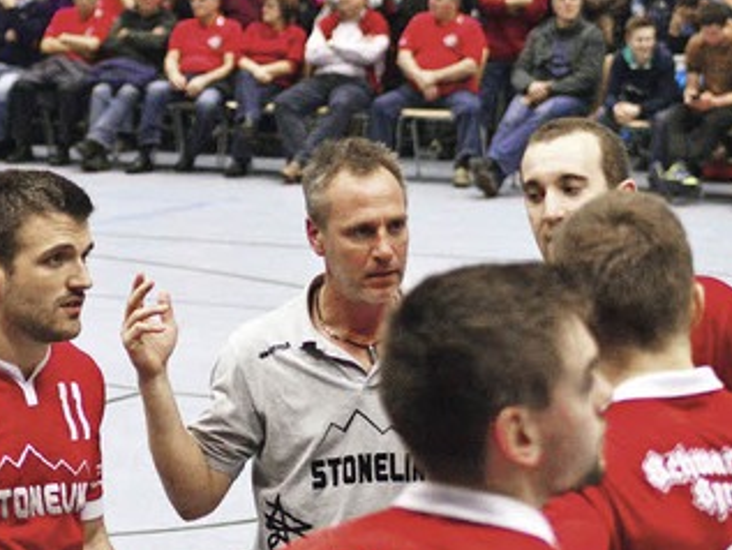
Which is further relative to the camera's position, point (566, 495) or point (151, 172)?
point (151, 172)

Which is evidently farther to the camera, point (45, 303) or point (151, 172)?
point (151, 172)

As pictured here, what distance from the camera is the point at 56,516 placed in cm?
482

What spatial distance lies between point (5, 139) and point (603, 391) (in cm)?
1881

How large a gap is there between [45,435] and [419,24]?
48.5 feet

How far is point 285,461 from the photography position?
186 inches

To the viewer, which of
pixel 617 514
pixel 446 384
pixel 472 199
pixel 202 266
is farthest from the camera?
pixel 472 199

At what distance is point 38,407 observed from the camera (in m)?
4.88

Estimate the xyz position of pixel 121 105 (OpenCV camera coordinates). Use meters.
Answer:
(-2.23, -1.54, 20.38)

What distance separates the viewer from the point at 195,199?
1847 centimetres

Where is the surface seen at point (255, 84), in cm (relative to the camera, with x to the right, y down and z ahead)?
(-98, -168, 1978)

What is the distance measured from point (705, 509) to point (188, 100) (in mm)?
17354

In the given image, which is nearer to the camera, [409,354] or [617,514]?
[409,354]

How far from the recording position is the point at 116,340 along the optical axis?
12635 millimetres

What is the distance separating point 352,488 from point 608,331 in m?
1.21

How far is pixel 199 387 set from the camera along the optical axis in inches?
443

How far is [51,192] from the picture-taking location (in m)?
5.00

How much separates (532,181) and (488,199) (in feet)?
43.1

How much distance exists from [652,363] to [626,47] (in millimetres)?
14977

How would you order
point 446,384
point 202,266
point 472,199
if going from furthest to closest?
point 472,199 > point 202,266 > point 446,384

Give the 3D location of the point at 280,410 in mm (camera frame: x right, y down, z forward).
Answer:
(-180, 285, 4733)

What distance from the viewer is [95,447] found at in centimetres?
497

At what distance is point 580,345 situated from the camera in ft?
9.68
